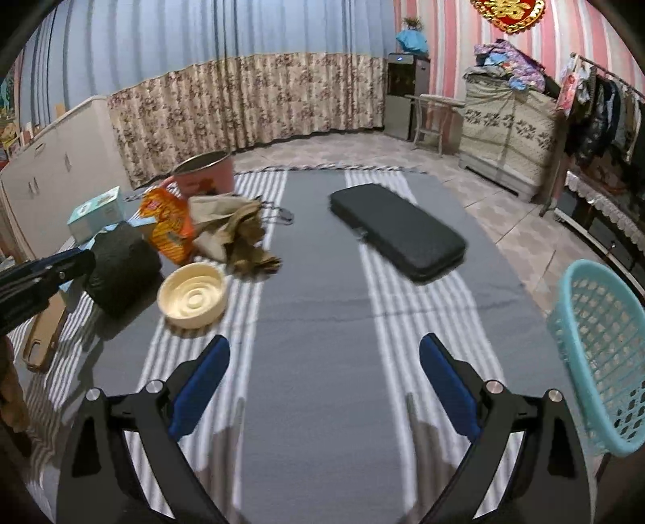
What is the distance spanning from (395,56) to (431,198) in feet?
8.869

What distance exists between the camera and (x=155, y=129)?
151.6cm

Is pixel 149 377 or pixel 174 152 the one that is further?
pixel 174 152

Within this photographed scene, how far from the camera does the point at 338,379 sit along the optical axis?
143mm

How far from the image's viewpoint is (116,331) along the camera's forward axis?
161 millimetres

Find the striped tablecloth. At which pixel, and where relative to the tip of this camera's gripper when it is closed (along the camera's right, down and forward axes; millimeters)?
(322, 306), offset (-2, -5, 58)

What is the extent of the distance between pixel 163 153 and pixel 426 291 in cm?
233.7

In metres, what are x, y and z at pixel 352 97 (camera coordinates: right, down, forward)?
(0.309, -1.819, 2.256)

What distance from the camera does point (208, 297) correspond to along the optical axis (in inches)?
7.43

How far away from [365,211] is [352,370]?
0.167 meters

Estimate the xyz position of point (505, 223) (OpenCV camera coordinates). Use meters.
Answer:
(1.059, -0.237, 1.156)

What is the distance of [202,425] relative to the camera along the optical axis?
11.5cm

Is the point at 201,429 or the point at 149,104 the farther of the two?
the point at 149,104

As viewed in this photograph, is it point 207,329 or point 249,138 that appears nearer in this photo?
point 207,329

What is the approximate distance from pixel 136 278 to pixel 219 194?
0.144 meters

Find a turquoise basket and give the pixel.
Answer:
(600,355)

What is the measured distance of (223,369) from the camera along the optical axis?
0.100 m

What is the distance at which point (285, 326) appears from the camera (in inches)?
6.84

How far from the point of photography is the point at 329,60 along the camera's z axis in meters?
1.889
